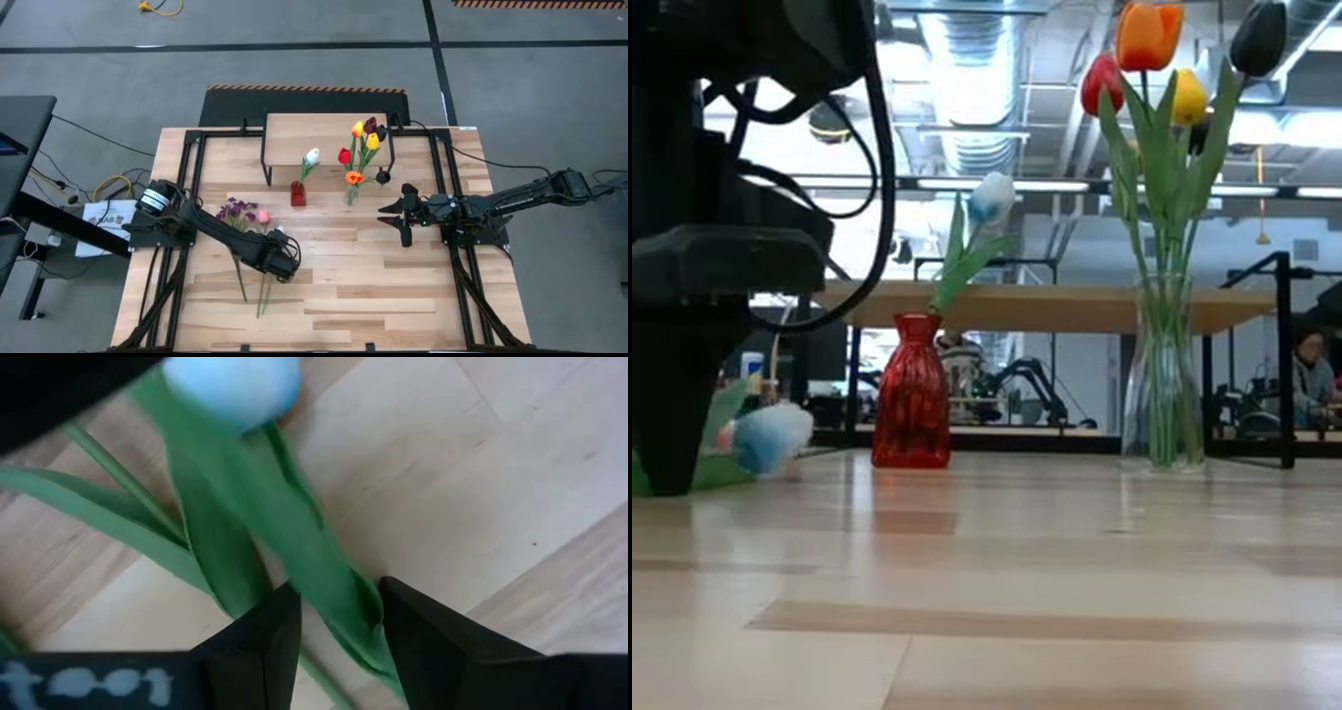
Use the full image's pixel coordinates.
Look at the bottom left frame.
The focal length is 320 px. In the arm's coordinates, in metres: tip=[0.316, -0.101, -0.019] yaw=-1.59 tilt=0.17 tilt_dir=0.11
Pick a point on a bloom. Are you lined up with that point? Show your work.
Bloom: pixel (235, 385)
Where the gripper would land: (346, 592)
Gap right in the picture: about -0.027 m
Gap up in the picture: about 0.059 m
Picture right, in the arm's axes = (cos(yaw), sin(yaw)) = (cos(-1.59), sin(-1.59)) = (-0.019, -1.000)
Picture up, in the arm's axes = (-sin(yaw), cos(yaw)) = (1.000, -0.019)
Move = gap right * picture right + gap up * picture up = -0.027 * (-0.019, -1.000) + 0.059 * (1.000, -0.019) = (0.060, 0.026) m
Target = tip + move = (0.316, -0.101) + (0.060, 0.026) = (0.376, -0.075) m
Length of the move = sqrt(0.060^2 + 0.026^2) = 0.065 m
Lined up (within 0.02 m)? 0.065 >= 0.02, so no
